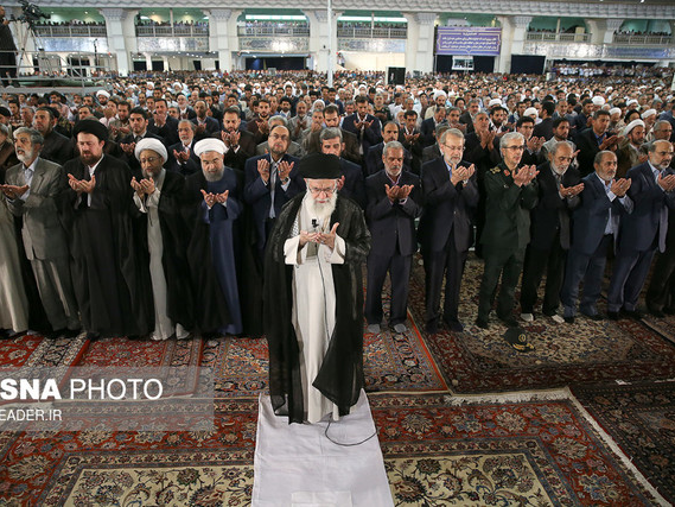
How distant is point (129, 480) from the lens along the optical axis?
9.28ft

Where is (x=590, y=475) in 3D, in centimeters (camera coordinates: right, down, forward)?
(157, 138, 294)

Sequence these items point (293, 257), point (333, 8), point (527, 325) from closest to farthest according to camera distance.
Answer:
point (293, 257) → point (527, 325) → point (333, 8)

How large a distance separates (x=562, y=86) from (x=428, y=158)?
718 inches

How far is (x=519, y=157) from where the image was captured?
13.5ft

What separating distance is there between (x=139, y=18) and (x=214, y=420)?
36289 millimetres

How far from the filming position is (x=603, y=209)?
4.37m

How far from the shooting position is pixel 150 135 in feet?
19.5

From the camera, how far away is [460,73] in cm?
3386

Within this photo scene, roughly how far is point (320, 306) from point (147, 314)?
1.98 m

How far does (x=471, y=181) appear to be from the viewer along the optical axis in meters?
4.16

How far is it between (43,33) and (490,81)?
2826 cm

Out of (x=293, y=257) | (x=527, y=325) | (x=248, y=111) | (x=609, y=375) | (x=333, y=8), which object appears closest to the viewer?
(x=293, y=257)

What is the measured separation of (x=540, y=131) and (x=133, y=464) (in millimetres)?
7047

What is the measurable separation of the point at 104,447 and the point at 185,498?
75cm

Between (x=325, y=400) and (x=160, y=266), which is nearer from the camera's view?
(x=325, y=400)

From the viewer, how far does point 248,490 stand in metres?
2.77

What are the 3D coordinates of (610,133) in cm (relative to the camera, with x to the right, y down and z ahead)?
(404, -177, 702)

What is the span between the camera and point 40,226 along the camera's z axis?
3.94m

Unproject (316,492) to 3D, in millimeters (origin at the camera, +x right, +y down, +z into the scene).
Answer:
(-125, 1389, 2731)

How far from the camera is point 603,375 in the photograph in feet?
12.9

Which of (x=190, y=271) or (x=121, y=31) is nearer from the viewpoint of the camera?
(x=190, y=271)

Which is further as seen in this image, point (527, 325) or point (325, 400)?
point (527, 325)
